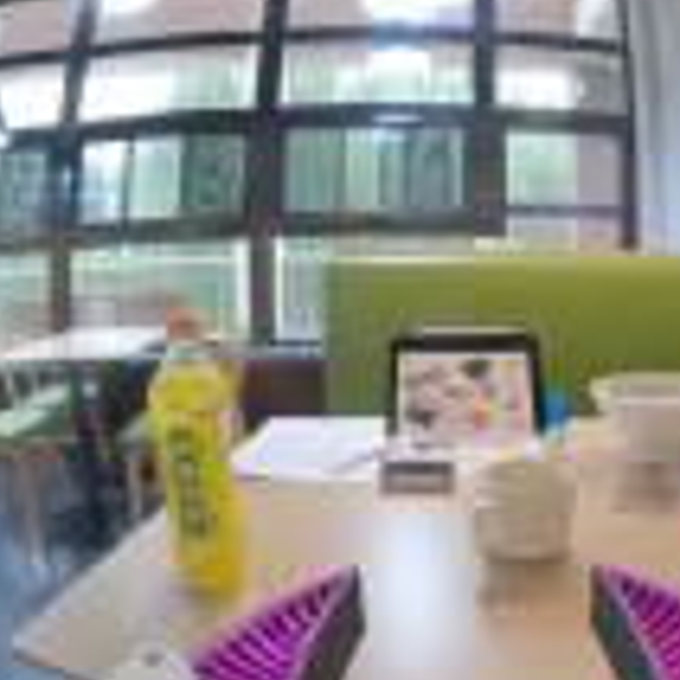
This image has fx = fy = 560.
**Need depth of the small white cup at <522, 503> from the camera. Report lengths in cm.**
43.5 cm

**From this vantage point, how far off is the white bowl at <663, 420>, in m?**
0.594 m

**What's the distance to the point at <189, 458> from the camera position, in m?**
0.432 m

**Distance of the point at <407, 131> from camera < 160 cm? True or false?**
false

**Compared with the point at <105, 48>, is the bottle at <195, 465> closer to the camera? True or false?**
true

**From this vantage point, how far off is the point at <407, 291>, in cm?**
149.9 cm

